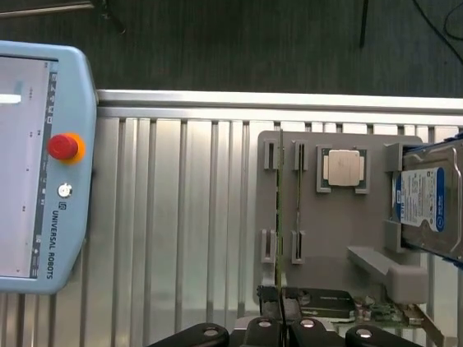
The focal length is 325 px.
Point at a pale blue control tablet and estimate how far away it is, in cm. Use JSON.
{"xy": [33, 164], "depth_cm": 38.1}
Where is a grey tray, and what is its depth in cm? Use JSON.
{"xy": [329, 222], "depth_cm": 40.2}
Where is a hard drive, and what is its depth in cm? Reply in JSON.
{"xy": [436, 201], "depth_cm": 29.9}
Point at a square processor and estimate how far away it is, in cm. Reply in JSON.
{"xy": [346, 169], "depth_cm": 39.1}
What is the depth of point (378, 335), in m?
0.099
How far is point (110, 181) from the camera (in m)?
0.410
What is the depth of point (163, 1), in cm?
128.7
